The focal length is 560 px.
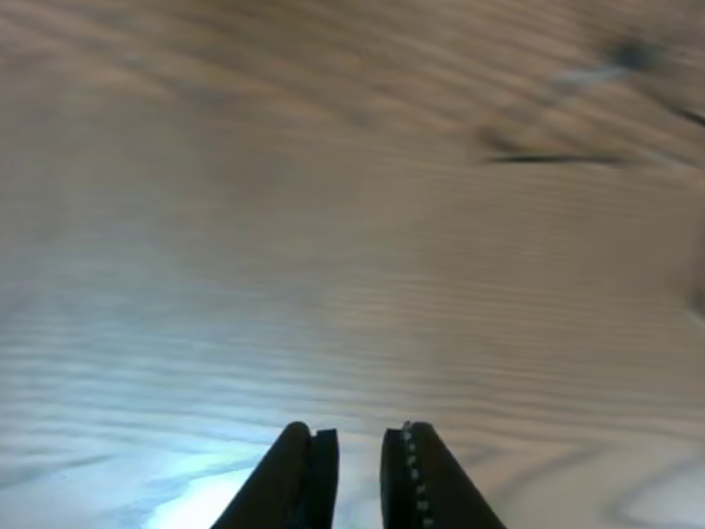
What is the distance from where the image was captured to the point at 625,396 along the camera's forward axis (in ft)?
1.207

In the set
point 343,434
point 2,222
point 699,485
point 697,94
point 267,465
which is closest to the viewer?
point 267,465

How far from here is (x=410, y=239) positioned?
31.4cm

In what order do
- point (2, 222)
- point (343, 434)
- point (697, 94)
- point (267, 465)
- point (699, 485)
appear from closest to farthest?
point (267, 465) < point (2, 222) < point (343, 434) < point (697, 94) < point (699, 485)

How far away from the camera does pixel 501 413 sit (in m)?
0.341

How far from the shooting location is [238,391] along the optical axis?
11.58 inches

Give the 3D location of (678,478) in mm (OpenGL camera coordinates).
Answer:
(231, -152, -388)

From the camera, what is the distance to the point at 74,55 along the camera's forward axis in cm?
25.8

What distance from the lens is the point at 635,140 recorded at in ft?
1.154

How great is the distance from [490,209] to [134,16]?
0.214 metres

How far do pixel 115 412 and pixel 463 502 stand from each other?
252 mm

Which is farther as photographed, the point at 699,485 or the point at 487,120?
the point at 699,485

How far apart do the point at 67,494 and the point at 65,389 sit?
5.3 centimetres

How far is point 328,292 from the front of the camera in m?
0.303

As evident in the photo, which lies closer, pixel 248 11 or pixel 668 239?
pixel 248 11

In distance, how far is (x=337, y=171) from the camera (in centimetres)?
29.8

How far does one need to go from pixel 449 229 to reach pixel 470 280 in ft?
0.109

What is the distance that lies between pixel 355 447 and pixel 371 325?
71 millimetres

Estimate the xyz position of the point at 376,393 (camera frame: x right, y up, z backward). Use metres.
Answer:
(0.014, -0.073, -0.316)

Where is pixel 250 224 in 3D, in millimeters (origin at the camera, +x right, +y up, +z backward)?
(-53, 21, -288)

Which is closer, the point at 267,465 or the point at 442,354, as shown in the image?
the point at 267,465

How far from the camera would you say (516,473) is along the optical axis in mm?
349
